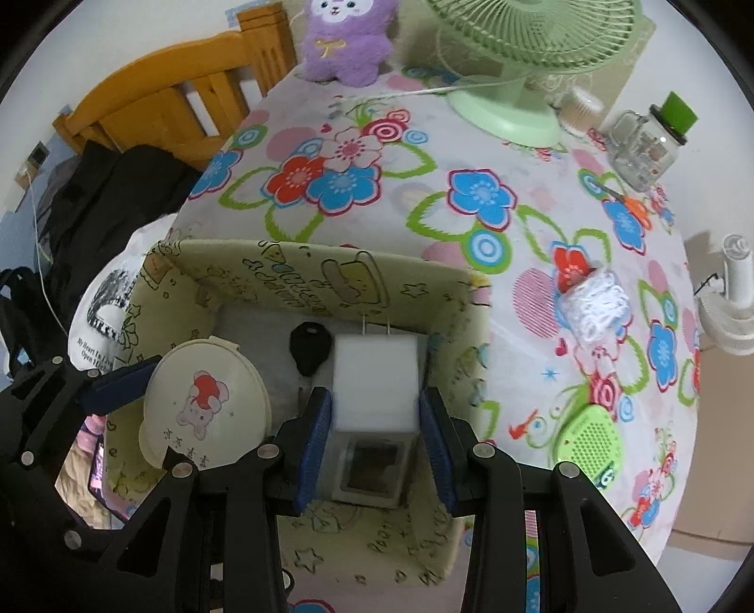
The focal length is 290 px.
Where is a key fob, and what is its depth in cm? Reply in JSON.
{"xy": [309, 346], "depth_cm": 20.9}
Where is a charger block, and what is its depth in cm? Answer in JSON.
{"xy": [374, 372], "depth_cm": 13.0}
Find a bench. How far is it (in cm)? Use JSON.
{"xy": [424, 156], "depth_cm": 27.3}
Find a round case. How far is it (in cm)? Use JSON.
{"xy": [207, 401], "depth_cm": 11.8}
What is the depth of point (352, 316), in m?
0.19
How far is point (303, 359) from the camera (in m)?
0.21
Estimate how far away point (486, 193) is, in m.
0.26
